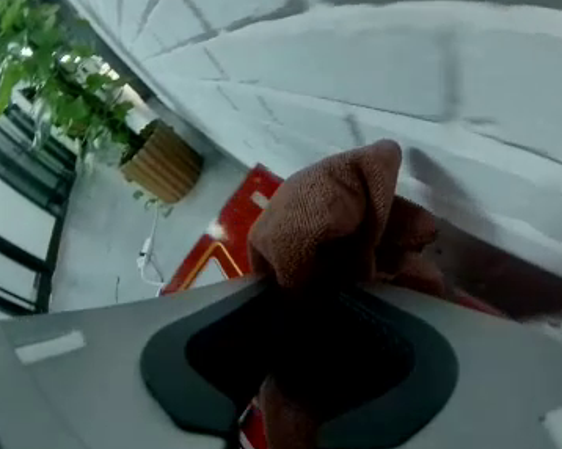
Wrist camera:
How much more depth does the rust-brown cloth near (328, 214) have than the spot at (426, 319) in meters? 0.022
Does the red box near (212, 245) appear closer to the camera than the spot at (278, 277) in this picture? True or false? false
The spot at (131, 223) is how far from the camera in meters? 1.653
